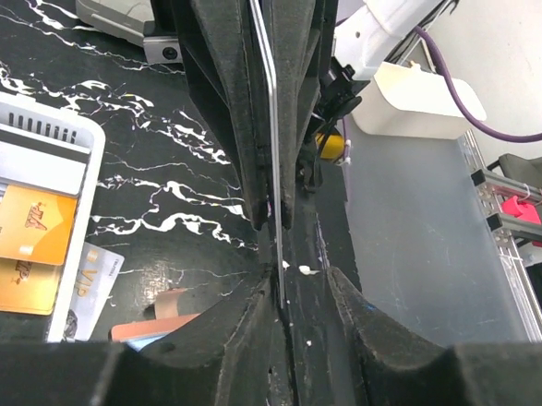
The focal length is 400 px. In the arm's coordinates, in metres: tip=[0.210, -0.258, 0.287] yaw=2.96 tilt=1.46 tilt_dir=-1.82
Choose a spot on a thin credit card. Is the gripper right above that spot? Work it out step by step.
Thin credit card: pixel (15, 285)
Spot straight below the gripper: (127, 384)
Gap right in the image ≈ -0.103 m
Gap up in the image ≈ 0.059 m
Image right, in the arm's axes = (cos(yaw), sin(yaw)) = (cos(2.96), sin(2.96)) = (-0.984, 0.181)
Image up, in the arm's axes = (-sin(yaw), cos(yaw)) = (-0.181, -0.984)
Move = gap right * image right + gap up * image up = -0.103 * (-0.984, 0.181) + 0.059 * (-0.181, -0.984) = (0.091, -0.077) m
Target = tip + move = (0.210, -0.258) + (0.091, -0.077) = (0.301, -0.335) m
Distance to move = sqrt(0.091^2 + (-0.077)^2) = 0.119 m
Lined up (within 0.02 m)? 0.119 >= 0.02, so no
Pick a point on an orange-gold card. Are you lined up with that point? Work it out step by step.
Orange-gold card: pixel (29, 234)
Spot straight below the gripper: (127, 384)
Gap right in the image ≈ -0.108 m
Gap up in the image ≈ 0.098 m
Image right, in the arm's axes = (cos(yaw), sin(yaw)) = (cos(2.96), sin(2.96)) = (-0.984, 0.181)
Image up, in the arm's axes = (-sin(yaw), cos(yaw)) = (-0.181, -0.984)
Move = gap right * image right + gap up * image up = -0.108 * (-0.984, 0.181) + 0.098 * (-0.181, -0.984) = (0.089, -0.116) m
Target = tip + move = (0.210, -0.258) + (0.089, -0.116) = (0.299, -0.374) m
Distance to move = sqrt(0.089^2 + (-0.116)^2) = 0.146 m
Lined up (within 0.02 m)? 0.146 >= 0.02, so no
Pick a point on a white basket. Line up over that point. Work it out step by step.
White basket: pixel (9, 110)
Spot straight below the gripper: (127, 384)
Gap right in the image ≈ -0.158 m
Gap up in the image ≈ 0.210 m
Image right, in the arm's axes = (cos(yaw), sin(yaw)) = (cos(2.96), sin(2.96)) = (-0.984, 0.181)
Image up, in the arm's axes = (-sin(yaw), cos(yaw)) = (-0.181, -0.984)
Move = gap right * image right + gap up * image up = -0.158 * (-0.984, 0.181) + 0.210 * (-0.181, -0.984) = (0.117, -0.235) m
Target = tip + move = (0.210, -0.258) + (0.117, -0.235) = (0.327, -0.493) m
Distance to move = sqrt(0.117^2 + (-0.235)^2) = 0.263 m
Lined up already (within 0.02 m)? 0.263 >= 0.02, so no
